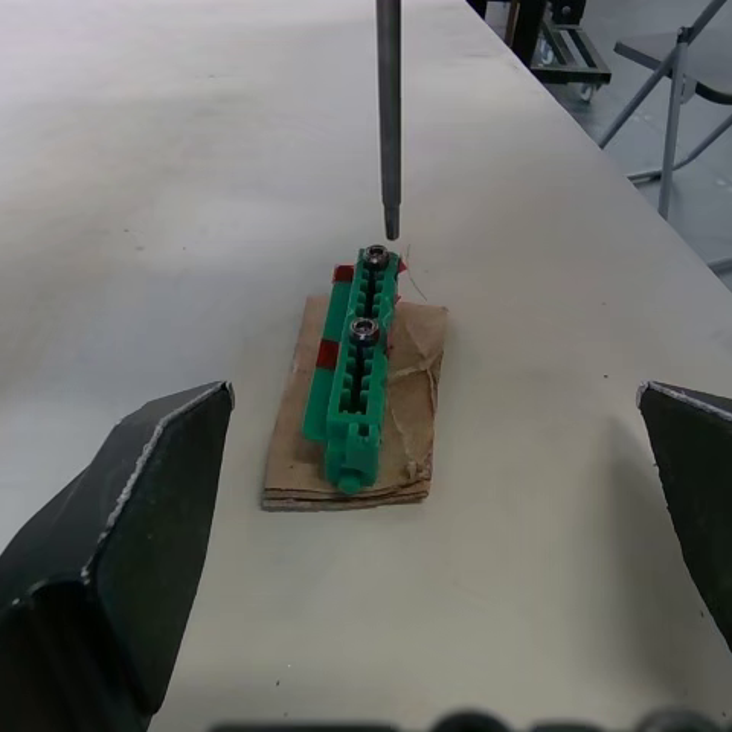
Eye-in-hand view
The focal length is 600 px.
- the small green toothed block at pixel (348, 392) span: 4 cm
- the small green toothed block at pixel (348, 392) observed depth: 9 cm
